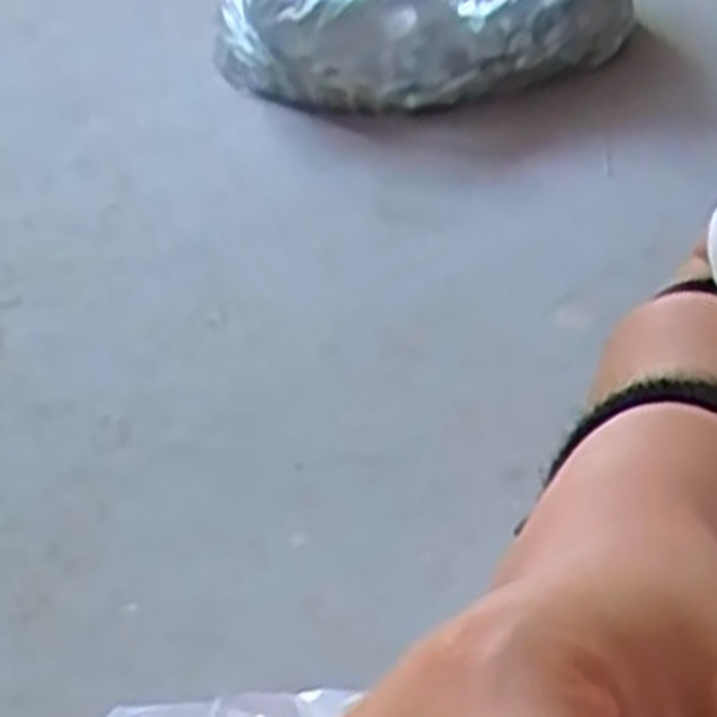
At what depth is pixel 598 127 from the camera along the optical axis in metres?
1.819

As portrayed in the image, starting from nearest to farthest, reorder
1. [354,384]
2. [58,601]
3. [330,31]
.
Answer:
[58,601] → [354,384] → [330,31]

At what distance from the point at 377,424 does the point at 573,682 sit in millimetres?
1333

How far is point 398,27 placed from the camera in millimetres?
1756

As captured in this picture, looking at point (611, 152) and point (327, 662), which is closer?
point (327, 662)

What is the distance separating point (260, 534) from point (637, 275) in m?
0.640

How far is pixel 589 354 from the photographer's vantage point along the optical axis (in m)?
1.641

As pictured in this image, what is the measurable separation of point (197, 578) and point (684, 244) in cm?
80.9

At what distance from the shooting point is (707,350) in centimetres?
34.7

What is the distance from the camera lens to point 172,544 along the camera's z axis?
142.0 centimetres

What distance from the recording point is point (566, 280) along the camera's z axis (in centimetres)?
165.7

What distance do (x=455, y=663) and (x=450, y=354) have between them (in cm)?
143.0

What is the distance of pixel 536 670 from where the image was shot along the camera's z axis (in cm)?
15.9

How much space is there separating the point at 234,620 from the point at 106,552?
0.173 m

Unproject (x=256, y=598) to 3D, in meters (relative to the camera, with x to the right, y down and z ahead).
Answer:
(-0.107, 0.252, 1.355)

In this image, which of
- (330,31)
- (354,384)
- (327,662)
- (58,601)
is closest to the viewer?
(327,662)

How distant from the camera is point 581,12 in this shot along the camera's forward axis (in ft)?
5.941

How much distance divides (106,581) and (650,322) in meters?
1.112

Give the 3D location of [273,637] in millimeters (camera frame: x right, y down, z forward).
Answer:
(-88, 286, 1321)

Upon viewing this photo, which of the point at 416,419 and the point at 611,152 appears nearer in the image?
the point at 416,419

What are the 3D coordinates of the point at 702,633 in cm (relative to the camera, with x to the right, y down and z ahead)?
(5.1, 4.1, 18.6)

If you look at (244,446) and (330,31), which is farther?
(330,31)

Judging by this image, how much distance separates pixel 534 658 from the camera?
0.161m
